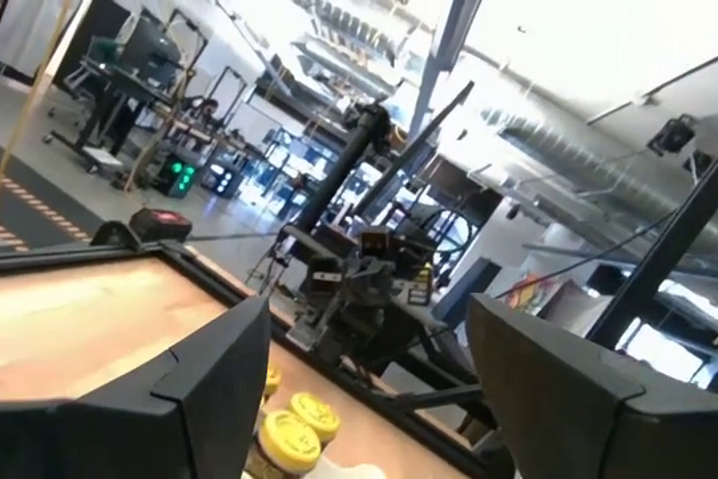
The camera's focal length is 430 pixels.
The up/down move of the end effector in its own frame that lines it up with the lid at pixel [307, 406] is 7.8 inches down.
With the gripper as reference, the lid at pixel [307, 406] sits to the left.
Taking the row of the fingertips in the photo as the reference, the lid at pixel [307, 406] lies below it.
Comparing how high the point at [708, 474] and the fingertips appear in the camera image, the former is lower.
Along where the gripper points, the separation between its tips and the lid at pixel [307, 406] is 7.9 inches.
